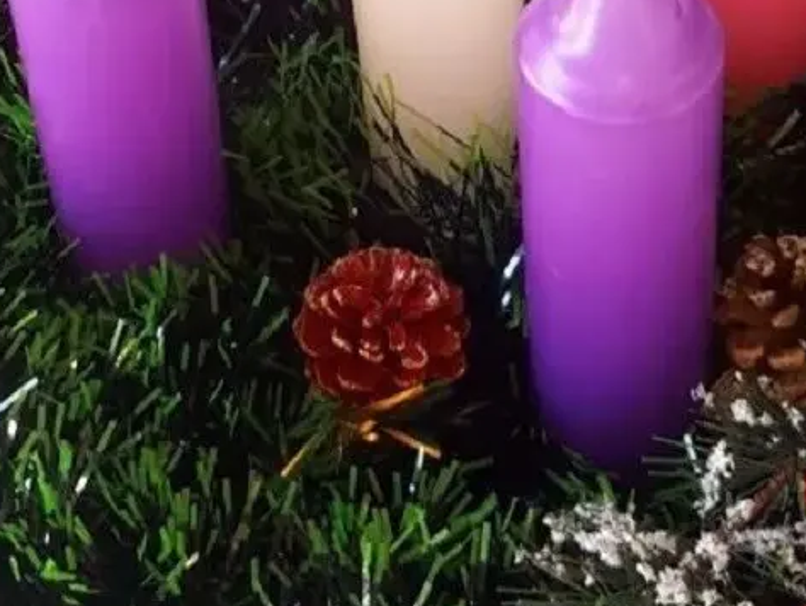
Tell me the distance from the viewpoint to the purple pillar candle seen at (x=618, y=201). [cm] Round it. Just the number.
83
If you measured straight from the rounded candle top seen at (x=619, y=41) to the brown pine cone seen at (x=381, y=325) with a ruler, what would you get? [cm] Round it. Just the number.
12
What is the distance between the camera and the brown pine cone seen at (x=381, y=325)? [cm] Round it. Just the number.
87
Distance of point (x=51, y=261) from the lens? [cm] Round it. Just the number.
93
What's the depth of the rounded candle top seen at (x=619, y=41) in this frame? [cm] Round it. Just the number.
80
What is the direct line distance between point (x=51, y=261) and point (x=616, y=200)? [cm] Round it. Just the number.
20
